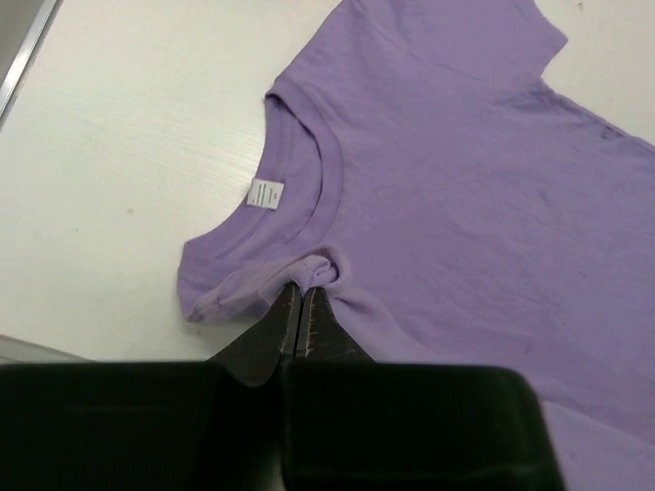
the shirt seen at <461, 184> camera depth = 414 mm.
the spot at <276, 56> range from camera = 394 mm.
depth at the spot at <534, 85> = 446 mm.
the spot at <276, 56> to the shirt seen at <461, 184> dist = 226 mm.
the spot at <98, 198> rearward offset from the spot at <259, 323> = 244 mm.
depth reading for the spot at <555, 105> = 448 mm.
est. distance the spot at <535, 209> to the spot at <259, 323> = 407 mm.
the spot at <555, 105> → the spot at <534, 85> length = 33 mm.
